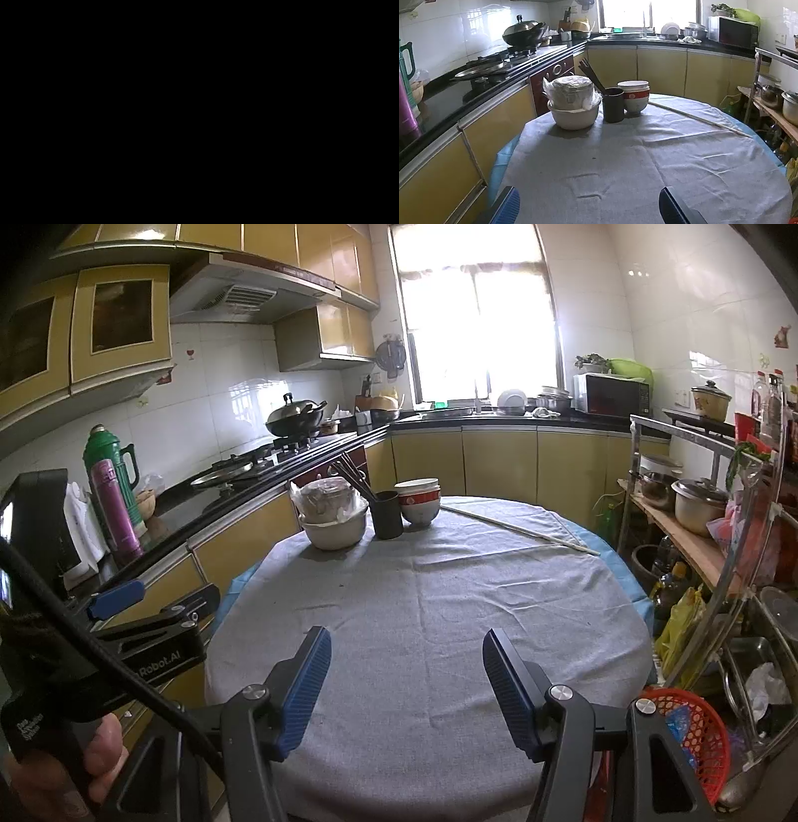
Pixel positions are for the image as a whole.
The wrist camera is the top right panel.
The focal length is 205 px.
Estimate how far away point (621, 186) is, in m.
0.444
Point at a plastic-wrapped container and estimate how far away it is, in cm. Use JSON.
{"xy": [571, 93], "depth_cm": 61.3}
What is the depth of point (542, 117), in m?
0.764
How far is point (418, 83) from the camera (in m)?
0.599
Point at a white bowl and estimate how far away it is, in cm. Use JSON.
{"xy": [574, 115], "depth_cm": 62.2}
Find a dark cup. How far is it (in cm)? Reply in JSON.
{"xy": [612, 105], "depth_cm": 67.7}
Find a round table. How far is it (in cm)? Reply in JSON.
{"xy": [622, 172], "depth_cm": 48.3}
